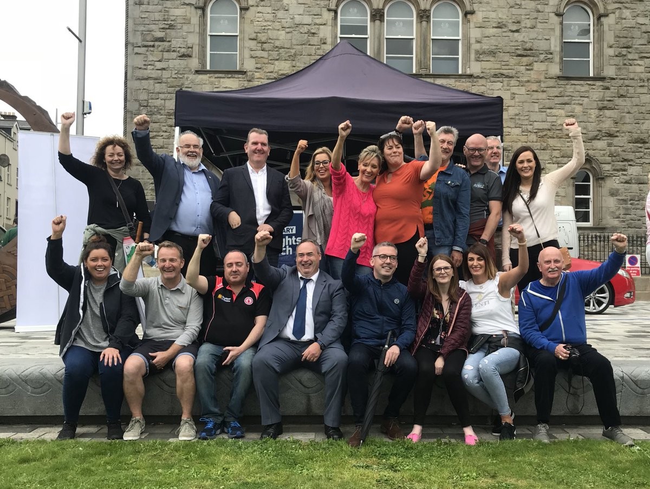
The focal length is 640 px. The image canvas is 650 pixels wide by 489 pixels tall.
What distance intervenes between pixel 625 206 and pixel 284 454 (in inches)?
650

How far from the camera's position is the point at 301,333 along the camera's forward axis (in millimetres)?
4559

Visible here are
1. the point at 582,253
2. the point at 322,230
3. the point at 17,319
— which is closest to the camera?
the point at 322,230

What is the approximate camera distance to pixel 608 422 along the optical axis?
13.7 ft

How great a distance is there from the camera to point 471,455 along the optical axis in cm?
379

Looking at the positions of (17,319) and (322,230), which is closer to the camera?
(322,230)

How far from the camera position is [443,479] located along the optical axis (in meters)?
3.36

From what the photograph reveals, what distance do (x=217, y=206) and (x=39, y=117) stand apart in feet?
15.3

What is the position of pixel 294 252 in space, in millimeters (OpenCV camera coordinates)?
(-332, 88, 6926)

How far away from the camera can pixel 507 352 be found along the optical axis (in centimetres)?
434

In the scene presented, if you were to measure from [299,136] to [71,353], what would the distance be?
5206 millimetres

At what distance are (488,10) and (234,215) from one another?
15.0m

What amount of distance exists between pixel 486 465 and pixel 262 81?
1496 cm

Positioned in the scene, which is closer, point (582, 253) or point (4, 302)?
point (4, 302)

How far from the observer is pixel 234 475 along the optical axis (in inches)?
134

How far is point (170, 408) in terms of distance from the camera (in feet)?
14.9

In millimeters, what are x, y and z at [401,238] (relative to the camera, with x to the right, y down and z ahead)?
(563, -48, 4719)

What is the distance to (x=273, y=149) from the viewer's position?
948cm

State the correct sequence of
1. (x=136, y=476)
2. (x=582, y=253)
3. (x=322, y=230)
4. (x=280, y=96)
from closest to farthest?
1. (x=136, y=476)
2. (x=322, y=230)
3. (x=280, y=96)
4. (x=582, y=253)

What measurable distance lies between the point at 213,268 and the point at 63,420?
159 centimetres

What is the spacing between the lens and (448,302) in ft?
14.7

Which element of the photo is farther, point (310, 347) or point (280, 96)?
point (280, 96)

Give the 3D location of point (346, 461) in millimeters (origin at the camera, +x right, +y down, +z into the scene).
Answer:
(127, 1252, 3684)
